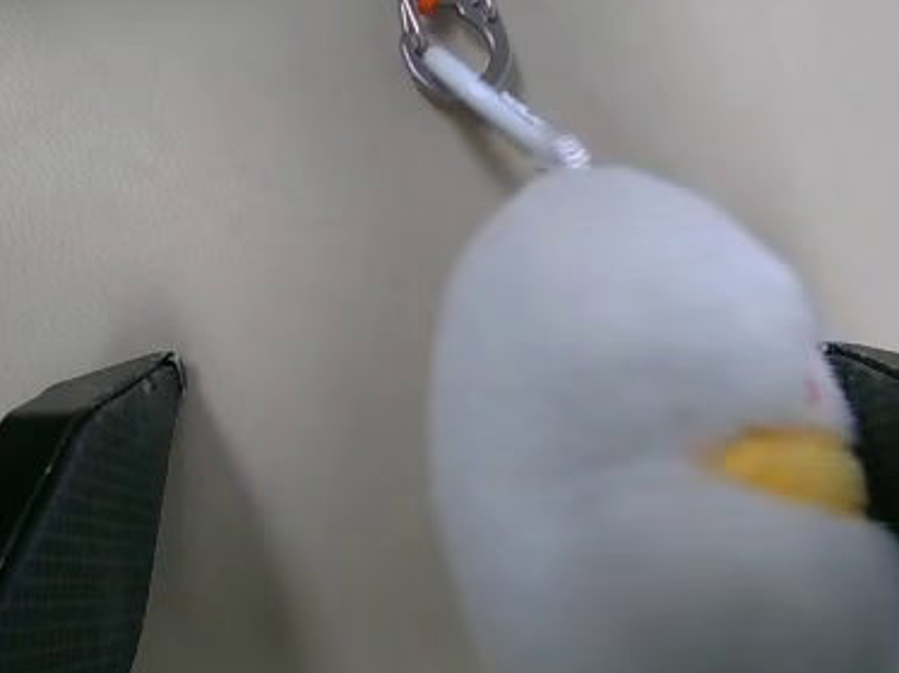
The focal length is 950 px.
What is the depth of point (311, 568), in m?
0.102
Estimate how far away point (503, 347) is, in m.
0.085
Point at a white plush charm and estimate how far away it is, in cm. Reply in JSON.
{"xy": [688, 602], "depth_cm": 7.3}
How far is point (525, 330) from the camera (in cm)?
8.4
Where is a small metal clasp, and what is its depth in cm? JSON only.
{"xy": [469, 1], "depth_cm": 11.7}
